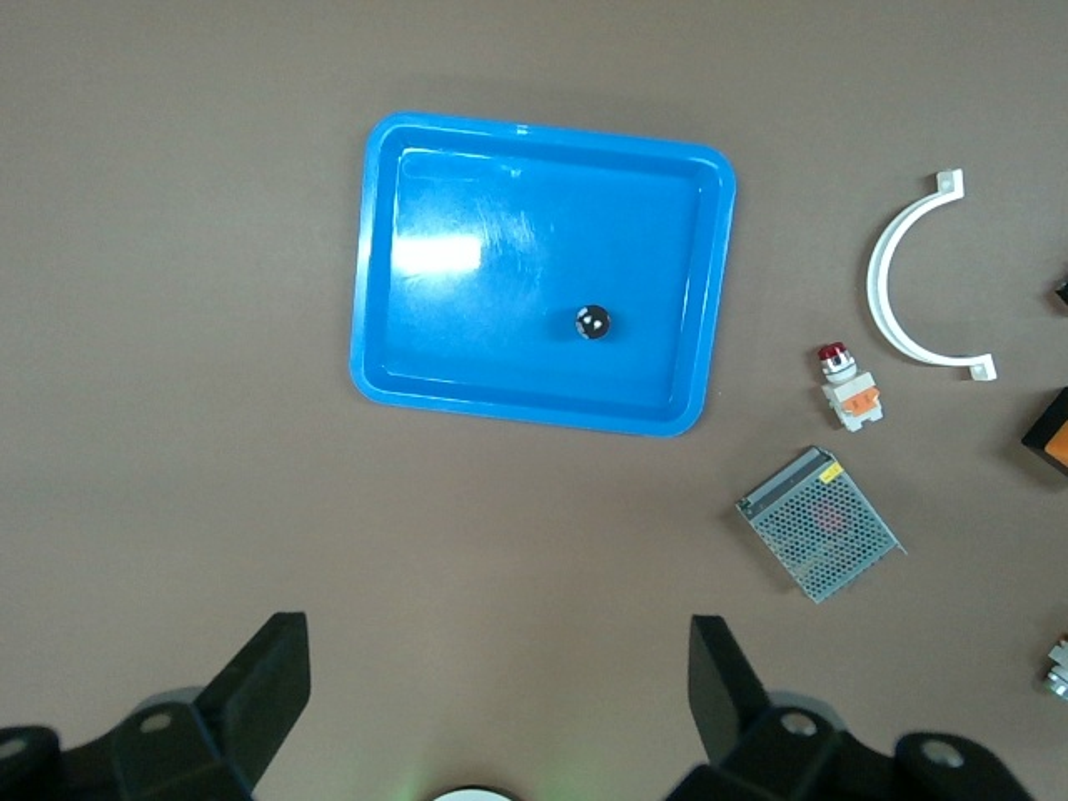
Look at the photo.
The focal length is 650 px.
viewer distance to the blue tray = 24.8 in
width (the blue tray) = 13.1 in
